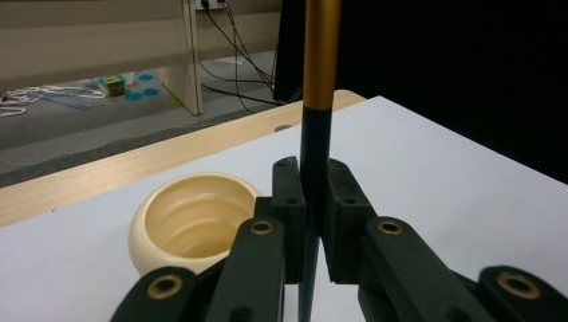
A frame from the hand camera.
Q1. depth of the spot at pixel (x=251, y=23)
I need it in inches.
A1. Close to 64.9 in.

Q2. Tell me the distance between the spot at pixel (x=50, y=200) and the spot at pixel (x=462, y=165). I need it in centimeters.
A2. roughly 58.5 cm

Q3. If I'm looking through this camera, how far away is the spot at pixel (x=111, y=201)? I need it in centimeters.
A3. It's roughly 33.6 cm from the lens.

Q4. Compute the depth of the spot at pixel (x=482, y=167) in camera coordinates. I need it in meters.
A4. Looks like 0.465 m.

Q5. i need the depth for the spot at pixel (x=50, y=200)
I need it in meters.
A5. Somewhere near 0.355 m.

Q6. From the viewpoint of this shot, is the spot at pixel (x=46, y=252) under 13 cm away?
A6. Nope.

